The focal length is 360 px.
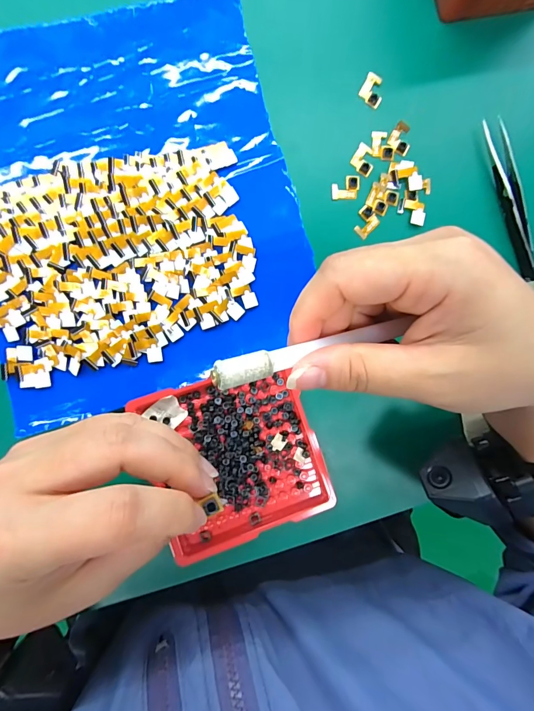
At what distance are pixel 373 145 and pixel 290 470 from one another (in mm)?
213

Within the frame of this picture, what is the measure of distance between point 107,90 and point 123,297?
0.421 ft

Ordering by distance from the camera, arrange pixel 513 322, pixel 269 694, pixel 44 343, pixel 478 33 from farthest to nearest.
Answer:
pixel 478 33, pixel 44 343, pixel 269 694, pixel 513 322

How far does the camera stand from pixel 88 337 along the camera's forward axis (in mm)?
210

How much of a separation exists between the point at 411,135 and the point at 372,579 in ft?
1.015

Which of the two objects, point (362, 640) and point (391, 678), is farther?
point (362, 640)

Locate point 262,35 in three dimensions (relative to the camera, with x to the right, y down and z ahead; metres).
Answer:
(-0.003, -0.200, 0.222)

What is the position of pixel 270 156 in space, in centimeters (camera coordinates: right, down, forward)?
(0.2, -12.5, 22.3)

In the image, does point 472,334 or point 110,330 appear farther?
point 110,330

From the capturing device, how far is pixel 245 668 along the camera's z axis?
0.613ft

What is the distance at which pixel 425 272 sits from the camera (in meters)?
0.117

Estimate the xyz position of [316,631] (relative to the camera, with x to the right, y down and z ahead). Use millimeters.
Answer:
(30, 164, 212)

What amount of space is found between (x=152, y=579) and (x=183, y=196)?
231 millimetres

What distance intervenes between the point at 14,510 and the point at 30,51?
0.259 meters

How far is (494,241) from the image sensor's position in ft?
0.775

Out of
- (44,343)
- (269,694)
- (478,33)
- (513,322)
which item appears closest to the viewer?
(513,322)

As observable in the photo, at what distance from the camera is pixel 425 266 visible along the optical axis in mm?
117

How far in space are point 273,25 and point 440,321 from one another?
22.7 cm

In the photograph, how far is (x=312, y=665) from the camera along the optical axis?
0.194 metres

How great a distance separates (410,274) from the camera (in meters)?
0.118

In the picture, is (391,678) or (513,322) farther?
(391,678)

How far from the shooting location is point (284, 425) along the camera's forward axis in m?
0.221

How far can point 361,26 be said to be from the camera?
0.755 feet
